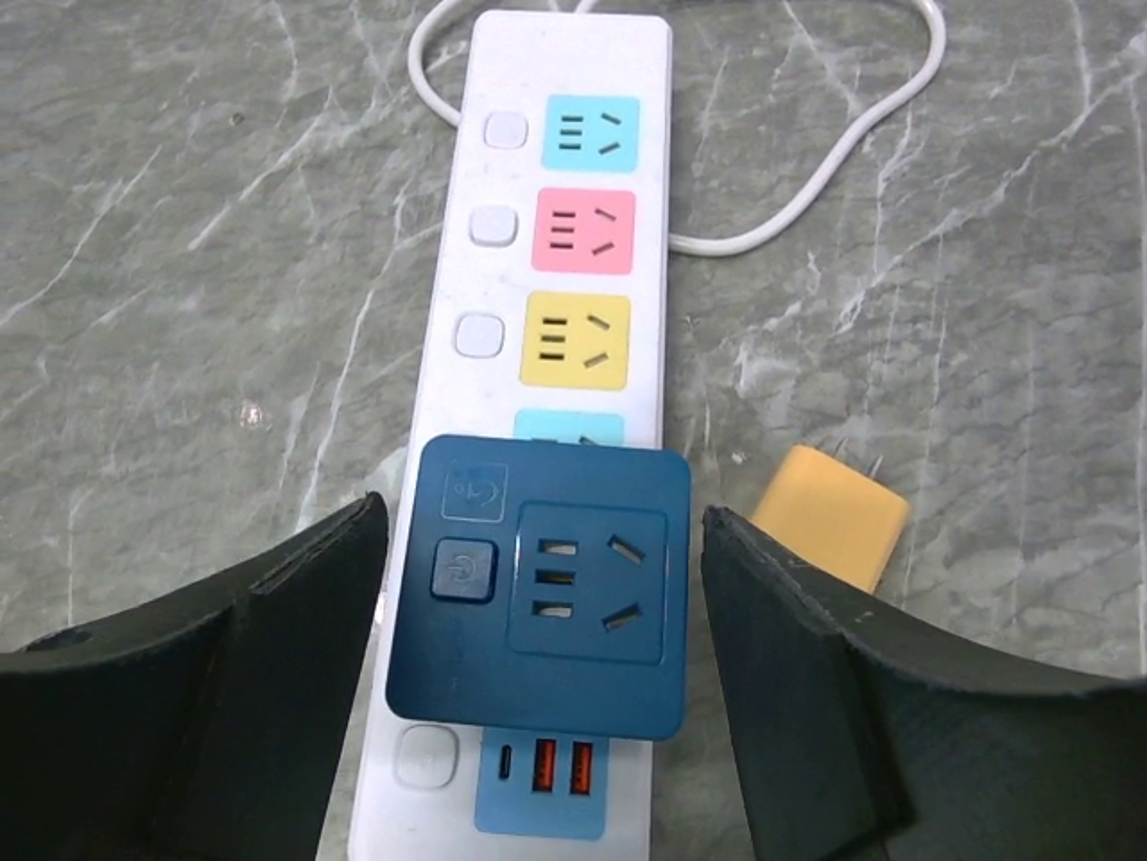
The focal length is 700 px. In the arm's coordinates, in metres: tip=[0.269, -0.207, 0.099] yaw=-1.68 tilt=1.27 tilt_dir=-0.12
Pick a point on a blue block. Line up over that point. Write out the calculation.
Blue block: at (570, 646)
Where the gripper would land: (543, 518)
Error right in the image ≈ 0.006 m
Error up in the image ≈ -0.026 m
Image right, in the arm's axes = (cos(yaw), sin(yaw)) = (cos(-1.68), sin(-1.68)) = (-0.109, -0.994)
Image up, in the arm's axes = (-sin(yaw), cos(yaw)) = (0.994, -0.109)
Move = error right × image right + error up × image up = 0.006 × (-0.109, -0.994) + (-0.026) × (0.994, -0.109) = (-0.026, -0.003) m
Target = tip + move = (0.269, -0.207) + (-0.026, -0.003) = (0.243, -0.210) m
Distance to move = √((-0.026)² + (-0.003)²) = 0.026 m
Lined up already (within 0.02 m)? 0.026 ≥ 0.02, so no
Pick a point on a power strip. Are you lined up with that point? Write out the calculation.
Power strip: at (547, 309)
Where the gripper would land: (543, 518)
Error right in the image ≈ -0.001 m
Error up in the image ≈ 0.085 m
Image right, in the arm's axes = (cos(yaw), sin(yaw)) = (cos(-1.68), sin(-1.68)) = (-0.109, -0.994)
Image up, in the arm's axes = (-sin(yaw), cos(yaw)) = (0.994, -0.109)
Move = error right × image right + error up × image up = -0.001 × (-0.109, -0.994) + 0.085 × (0.994, -0.109) = (0.085, -0.008) m
Target = tip + move = (0.269, -0.207) + (0.085, -0.008) = (0.354, -0.215) m
Distance to move = √(0.085² + (-0.008)²) = 0.085 m
Lined up (within 0.02 m)? 0.085 ≥ 0.02, so no
